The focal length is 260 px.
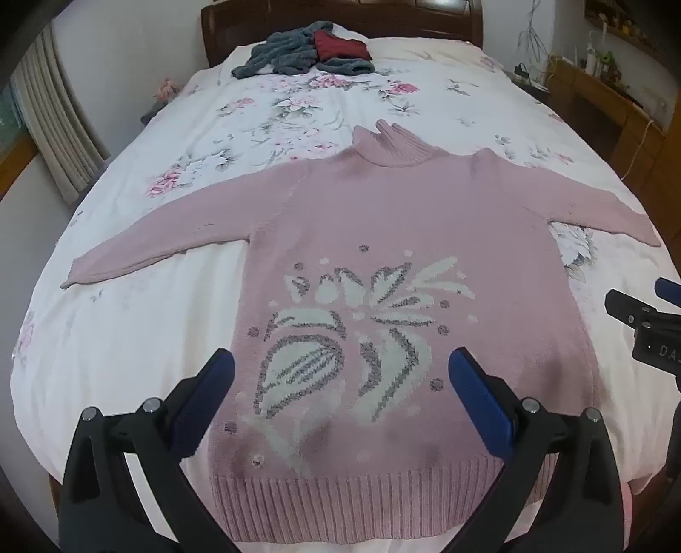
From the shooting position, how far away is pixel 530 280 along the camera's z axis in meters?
0.262

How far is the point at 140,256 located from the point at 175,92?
1.626 meters

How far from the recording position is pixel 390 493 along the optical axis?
166 millimetres

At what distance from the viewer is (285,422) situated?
0.687ft

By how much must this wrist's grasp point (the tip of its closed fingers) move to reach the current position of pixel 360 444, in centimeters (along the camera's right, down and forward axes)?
(1.6, 10.7, 6.4)

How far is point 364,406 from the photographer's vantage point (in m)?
0.215

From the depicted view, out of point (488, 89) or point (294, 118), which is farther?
point (488, 89)

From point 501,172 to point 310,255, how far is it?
35.9 centimetres

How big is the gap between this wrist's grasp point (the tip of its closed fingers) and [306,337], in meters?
0.134

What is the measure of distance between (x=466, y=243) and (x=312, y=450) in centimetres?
29.3

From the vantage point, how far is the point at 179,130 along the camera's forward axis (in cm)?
60.2

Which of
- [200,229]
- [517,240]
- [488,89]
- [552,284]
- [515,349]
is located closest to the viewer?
[515,349]

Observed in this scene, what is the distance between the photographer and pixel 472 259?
0.961ft

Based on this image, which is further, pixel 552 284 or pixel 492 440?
pixel 552 284

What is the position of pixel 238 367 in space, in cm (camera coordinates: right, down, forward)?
(-10.4, 8.8, 23.9)

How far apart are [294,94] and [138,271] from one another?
66.5cm

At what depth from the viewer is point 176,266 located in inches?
12.58

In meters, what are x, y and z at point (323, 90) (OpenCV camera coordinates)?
(-0.058, -0.578, 0.645)

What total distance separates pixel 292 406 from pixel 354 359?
0.243ft

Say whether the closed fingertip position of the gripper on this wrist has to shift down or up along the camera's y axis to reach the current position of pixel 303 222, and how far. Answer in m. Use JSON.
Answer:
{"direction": "up", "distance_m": 0.115}

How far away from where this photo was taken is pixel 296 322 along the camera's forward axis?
268 millimetres

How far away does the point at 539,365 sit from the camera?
8.20 inches

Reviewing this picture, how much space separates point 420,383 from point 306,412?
108mm

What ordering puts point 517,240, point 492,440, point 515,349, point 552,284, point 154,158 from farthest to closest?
point 154,158
point 517,240
point 552,284
point 515,349
point 492,440

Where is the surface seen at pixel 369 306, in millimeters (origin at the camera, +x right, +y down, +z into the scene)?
(28, 28, 273)

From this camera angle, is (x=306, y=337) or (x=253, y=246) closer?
(x=306, y=337)

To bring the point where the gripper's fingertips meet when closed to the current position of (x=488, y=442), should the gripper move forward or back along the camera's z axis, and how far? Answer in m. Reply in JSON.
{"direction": "back", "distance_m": 0.063}
